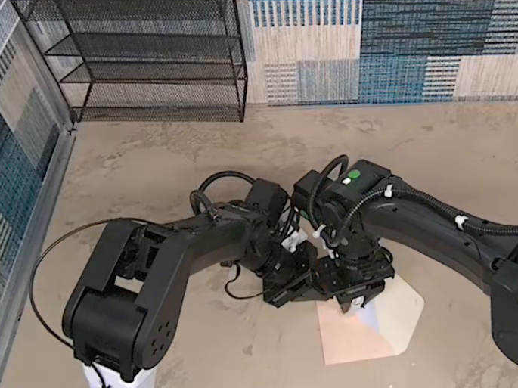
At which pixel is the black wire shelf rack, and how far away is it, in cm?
(125, 34), 111.4 cm
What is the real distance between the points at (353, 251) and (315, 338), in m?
0.236
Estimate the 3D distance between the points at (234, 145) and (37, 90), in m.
0.413
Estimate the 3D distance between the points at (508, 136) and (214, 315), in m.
0.698
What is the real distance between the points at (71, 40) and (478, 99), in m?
0.844
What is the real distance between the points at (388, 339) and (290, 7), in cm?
62.0
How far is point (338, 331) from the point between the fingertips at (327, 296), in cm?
6.2
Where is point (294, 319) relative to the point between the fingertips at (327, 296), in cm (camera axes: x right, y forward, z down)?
-5.3, -1.3, 3.5
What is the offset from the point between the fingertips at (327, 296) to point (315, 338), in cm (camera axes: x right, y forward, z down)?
-1.8, -3.4, 6.0
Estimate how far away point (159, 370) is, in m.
0.886
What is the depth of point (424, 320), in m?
0.924
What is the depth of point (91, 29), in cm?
111.0
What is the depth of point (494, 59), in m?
1.189
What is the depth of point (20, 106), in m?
1.103
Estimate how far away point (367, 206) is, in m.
0.653
